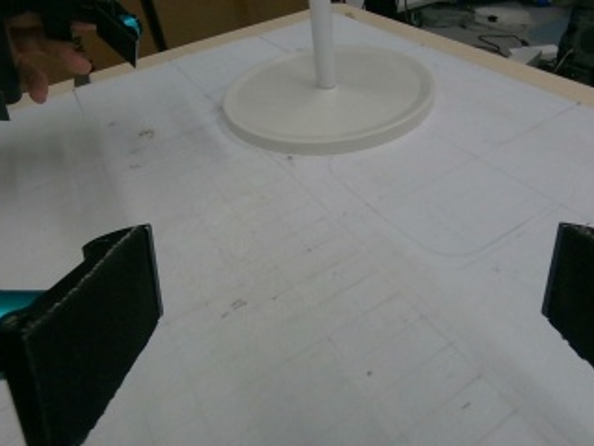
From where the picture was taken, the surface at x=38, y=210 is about 32.1 centimetres away.
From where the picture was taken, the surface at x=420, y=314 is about 21.1 centimetres away.
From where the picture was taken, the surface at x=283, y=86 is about 41.3 centimetres away.
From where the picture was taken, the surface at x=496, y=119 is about 33.9 centimetres away.
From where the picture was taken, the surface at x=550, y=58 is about 171.0 centimetres away.
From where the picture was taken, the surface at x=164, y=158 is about 35.4 centimetres away.
